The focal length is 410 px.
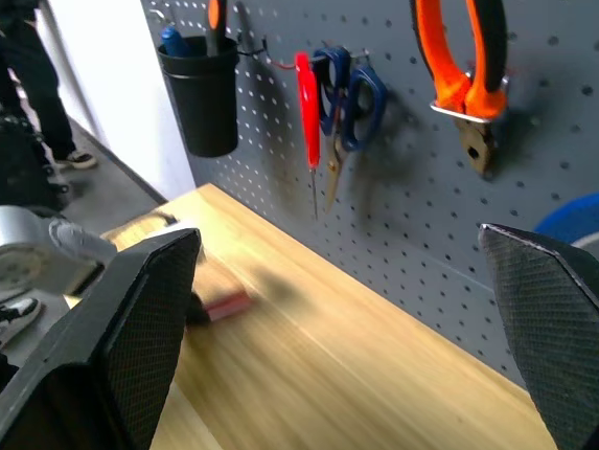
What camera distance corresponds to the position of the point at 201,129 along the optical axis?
45.3cm

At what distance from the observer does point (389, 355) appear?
42.3 cm

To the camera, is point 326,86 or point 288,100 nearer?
point 326,86

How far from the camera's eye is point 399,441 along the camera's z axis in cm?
35.7

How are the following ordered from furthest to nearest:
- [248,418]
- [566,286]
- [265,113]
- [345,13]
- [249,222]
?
[249,222] > [265,113] > [248,418] > [345,13] > [566,286]

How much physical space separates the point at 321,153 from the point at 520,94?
23.2 centimetres

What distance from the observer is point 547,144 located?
261mm

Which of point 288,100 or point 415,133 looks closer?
point 415,133

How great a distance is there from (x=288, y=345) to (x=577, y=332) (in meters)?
0.406

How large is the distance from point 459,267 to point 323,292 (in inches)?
6.69

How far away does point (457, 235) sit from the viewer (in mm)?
369

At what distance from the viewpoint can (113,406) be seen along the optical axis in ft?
0.204

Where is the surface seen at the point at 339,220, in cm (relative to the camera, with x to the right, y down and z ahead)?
(4.9, -0.6, 51.2)

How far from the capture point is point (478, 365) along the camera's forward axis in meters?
0.399

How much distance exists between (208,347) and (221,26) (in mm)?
350

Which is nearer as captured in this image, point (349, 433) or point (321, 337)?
point (349, 433)

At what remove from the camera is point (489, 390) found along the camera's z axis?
14.90 inches

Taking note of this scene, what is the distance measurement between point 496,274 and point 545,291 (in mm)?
20

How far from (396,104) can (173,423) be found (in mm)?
366

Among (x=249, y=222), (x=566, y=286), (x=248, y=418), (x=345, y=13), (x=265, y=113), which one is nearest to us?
(x=566, y=286)

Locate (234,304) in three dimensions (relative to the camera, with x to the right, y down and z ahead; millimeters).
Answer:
(-80, 97, 507)

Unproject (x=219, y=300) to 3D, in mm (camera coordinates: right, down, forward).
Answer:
(-101, 95, 514)

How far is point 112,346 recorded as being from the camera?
0.200ft
